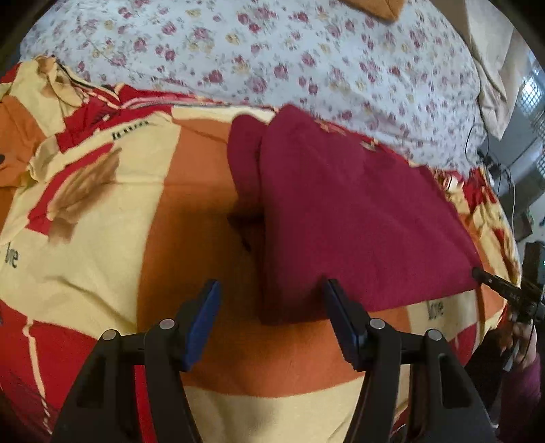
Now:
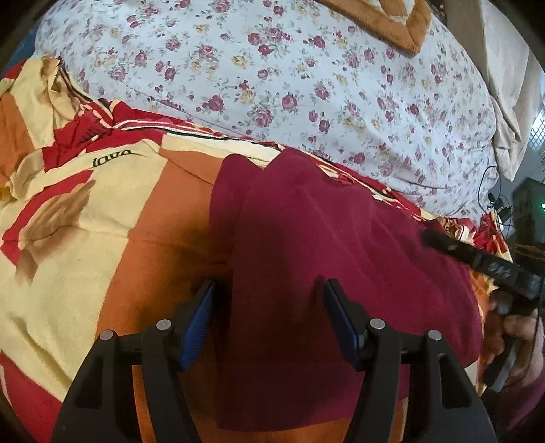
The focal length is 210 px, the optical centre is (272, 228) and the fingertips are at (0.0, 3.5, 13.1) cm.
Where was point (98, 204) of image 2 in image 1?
[128, 166]
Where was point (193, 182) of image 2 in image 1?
[209, 142]
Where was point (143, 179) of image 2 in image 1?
[164, 142]
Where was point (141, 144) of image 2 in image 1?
[154, 116]
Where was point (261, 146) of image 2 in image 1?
[258, 109]
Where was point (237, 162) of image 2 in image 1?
[244, 120]
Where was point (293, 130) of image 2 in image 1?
[285, 94]
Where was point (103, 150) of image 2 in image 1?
[118, 125]
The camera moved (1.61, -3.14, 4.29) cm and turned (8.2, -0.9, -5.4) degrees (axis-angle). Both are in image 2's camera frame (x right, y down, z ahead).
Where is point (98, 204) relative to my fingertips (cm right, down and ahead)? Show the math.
Match in image 1: (128, 166)
Lens distortion: too large to triangulate
Depth by eye ≈ 13.2 cm
Right of the camera ≈ -14.9 cm
Down from the camera ≈ -2.0 cm
Offset = (right, down, depth) - fingertips = (-14.9, -2.0, 13.2) - (0.0, 3.5, 13.1) = (-14.9, -5.5, 0.1) cm
Between the fingers? no
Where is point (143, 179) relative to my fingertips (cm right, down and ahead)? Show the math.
Match in image 1: (164, 142)
Lens distortion: too large to triangulate
Depth by eye ≈ 17.7 cm
Right of the camera ≈ -13.0 cm
Down from the camera ≈ -4.9 cm
Offset = (right, down, depth) - fingertips = (-13.0, -4.9, 17.7) - (0.0, 3.5, 13.1) = (-13.0, -8.4, 4.6) cm
Between the fingers? no
